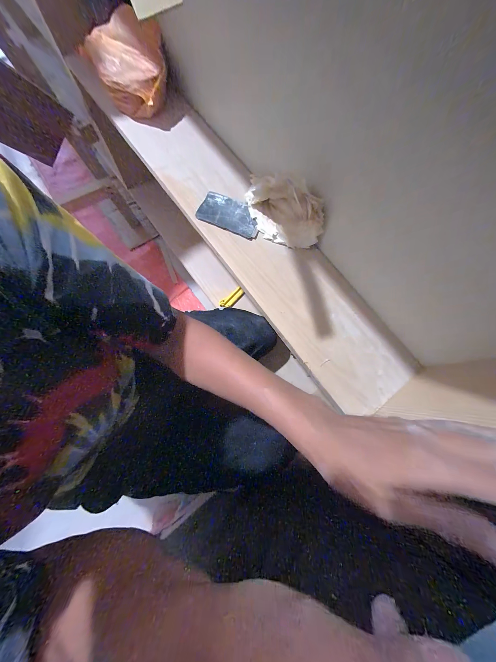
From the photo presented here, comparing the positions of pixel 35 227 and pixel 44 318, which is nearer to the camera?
pixel 35 227

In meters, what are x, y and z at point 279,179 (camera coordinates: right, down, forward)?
(0.046, -0.227, 0.318)

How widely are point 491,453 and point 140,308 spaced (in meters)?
0.309

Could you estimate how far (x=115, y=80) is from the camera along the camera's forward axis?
38.5cm

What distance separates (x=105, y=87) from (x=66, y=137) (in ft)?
0.833

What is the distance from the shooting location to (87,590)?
0.591 ft

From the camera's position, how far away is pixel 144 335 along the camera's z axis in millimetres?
255

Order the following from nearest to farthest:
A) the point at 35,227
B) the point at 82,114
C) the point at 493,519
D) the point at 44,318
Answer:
the point at 493,519, the point at 35,227, the point at 44,318, the point at 82,114

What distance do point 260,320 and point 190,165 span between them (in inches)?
14.71

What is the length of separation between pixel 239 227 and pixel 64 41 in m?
0.490

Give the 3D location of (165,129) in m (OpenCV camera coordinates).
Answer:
(-0.171, -0.418, 0.441)

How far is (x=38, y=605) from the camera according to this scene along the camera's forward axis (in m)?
0.168

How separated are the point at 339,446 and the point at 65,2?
2.519 feet

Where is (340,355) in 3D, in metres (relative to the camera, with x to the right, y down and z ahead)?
(0.152, 0.040, 0.347)

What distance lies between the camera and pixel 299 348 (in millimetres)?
348

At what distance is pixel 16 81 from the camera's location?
18.47 inches

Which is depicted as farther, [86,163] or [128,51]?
[86,163]

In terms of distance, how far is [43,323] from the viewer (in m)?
0.206

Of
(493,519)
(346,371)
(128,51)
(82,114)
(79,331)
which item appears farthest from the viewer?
(82,114)

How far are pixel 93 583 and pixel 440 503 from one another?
0.282m

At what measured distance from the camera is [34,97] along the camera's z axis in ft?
1.607

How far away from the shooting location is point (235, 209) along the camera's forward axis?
405mm

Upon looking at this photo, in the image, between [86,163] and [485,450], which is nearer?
[485,450]
